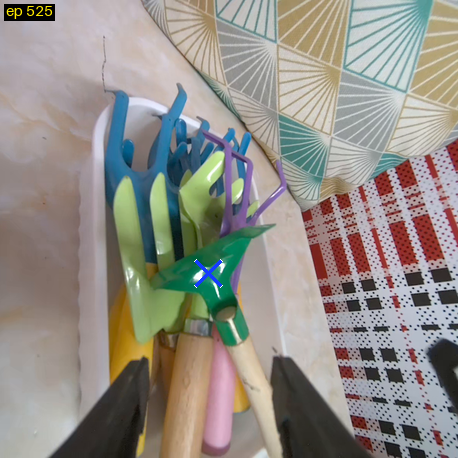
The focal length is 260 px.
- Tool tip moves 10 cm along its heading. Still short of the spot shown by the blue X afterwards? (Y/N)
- N.
